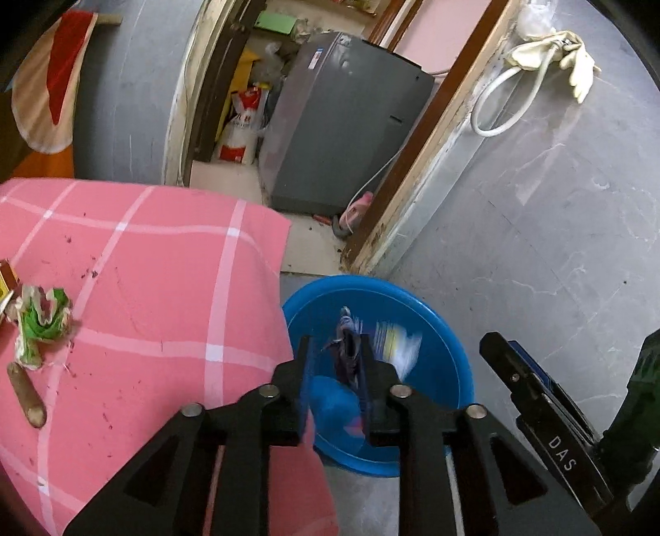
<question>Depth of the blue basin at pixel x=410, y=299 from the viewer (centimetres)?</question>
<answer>It's about 37.0 cm away.</answer>
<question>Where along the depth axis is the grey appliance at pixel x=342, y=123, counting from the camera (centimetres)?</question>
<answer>About 86.7 cm from the camera.</answer>
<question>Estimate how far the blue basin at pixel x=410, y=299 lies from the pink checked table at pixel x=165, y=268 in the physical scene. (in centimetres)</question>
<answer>Just about 32.4 cm.</answer>
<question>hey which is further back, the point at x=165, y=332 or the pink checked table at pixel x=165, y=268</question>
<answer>That's the pink checked table at pixel x=165, y=268.</answer>
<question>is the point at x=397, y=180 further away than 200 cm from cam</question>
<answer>no</answer>
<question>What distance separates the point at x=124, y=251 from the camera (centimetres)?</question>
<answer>Somewhere near 14.7 cm.</answer>
